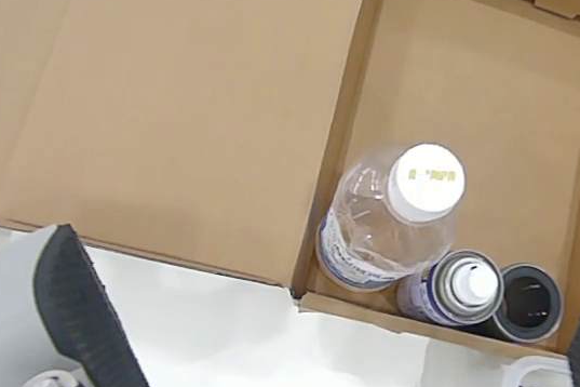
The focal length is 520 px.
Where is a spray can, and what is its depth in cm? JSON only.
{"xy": [463, 289], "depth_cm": 29.9}
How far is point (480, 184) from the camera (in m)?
0.413
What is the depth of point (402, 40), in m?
0.420
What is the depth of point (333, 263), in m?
0.340
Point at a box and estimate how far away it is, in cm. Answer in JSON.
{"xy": [213, 7], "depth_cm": 35.5}
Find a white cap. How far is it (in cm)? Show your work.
Location: (425, 177)
Edges: (425, 144), (425, 222)
Apparent size = 222 - 144 = 78 px
Actual size ≈ 3.2 cm
Distance from the camera = focal length · actual size / apparent size = 520 · 3.2 / 78 = 21.3 cm
